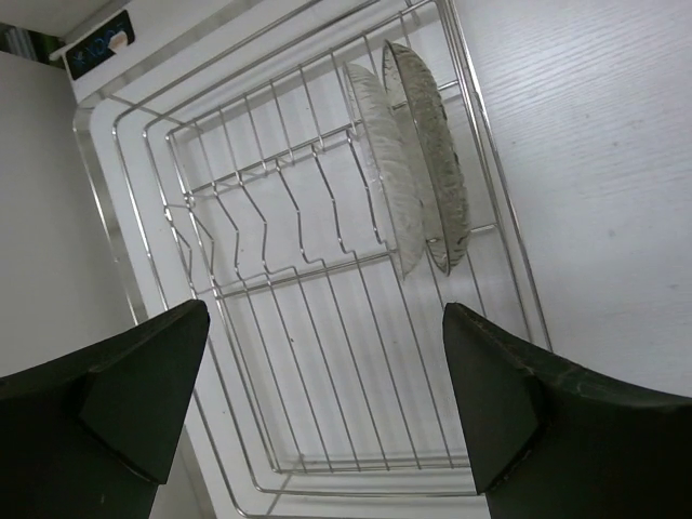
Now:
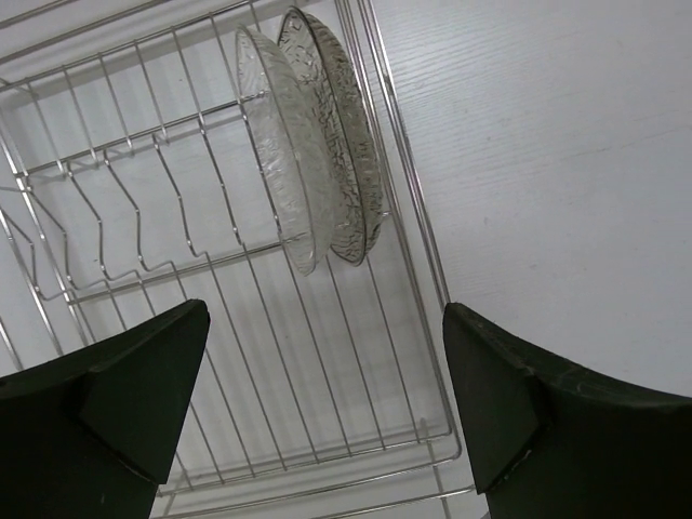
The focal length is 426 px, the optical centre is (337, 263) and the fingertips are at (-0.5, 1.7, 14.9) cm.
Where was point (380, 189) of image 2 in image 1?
[466, 203]
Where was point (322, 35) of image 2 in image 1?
[409, 63]
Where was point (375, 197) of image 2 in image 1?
[459, 210]
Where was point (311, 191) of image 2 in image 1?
[394, 207]
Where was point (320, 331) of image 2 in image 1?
[426, 339]
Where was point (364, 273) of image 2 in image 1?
[470, 284]
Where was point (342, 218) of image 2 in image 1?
[432, 231]
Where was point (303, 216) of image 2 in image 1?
[390, 229]
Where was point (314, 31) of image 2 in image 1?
[398, 62]
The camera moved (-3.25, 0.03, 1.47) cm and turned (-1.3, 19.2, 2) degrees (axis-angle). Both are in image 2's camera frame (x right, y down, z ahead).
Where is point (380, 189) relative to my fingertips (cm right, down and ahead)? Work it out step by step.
In image 1: (466, 203)
Lens distortion: small
Without the rotation = (466, 203) rotated by (1.3, -19.2, -2) degrees = (317, 194)
Parallax in x = 317 - 380 = -63 px
Pixels from centre = 317 - 337 = -20 px
Depth = (focal length · move right - pixels from centre · move ahead) / parallax = (426 · (-3.25) - (-20) · 1.47) / (-63) = (-1384.5 - (-29.4)) / (-63) = -1355.1 / (-63) = 21.5 cm
Right of the camera = (x - centre x) · depth / focal length = (380 - 337) · 21.5 / 426 = 2.2 cm
Down from the camera = (y - centre y) · depth / focal length = (189 - 263) · 21.5 / 426 = -3.7 cm
Offset = (right, down, depth) - fingertips = (2.2, -3.7, 21.5) - (-0.5, 1.7, 14.9) = (2.7, -5.4, 6.6) cm
Between the fingers? no
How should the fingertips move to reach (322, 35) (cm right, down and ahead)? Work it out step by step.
In image 1: (409, 63)
Lens distortion: small
Without the rotation = (409, 63) rotated by (1.3, -19.2, -2) degrees = (258, 51)
Parallax in x = 258 - 322 = -64 px
Pixels from centre = 258 - 337 = -79 px
Depth = (focal length · move right - pixels from centre · move ahead) / parallax = (426 · (-3.25) - (-79) · 1.47) / (-64) = (-1384.5 - (-116.13)) / (-64) = -1268.37 / (-64) = 19.8 cm
Right of the camera ≈ -0.7 cm
Down from the camera ≈ -10.8 cm
Offset = (right, down, depth) - fingertips = (-0.7, -10.8, 19.8) - (-0.5, 1.7, 14.9) = (-0.2, -12.5, 4.9) cm
Between the fingers? no
